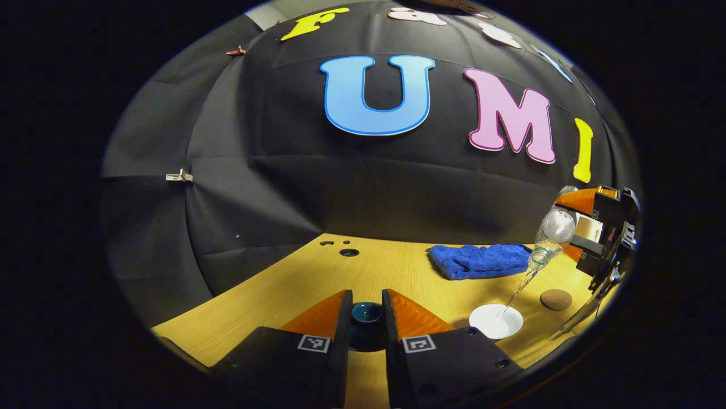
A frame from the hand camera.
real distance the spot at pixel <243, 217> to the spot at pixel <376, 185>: 44cm
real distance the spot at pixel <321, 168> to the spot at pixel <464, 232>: 49cm
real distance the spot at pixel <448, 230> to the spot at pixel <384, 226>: 20cm
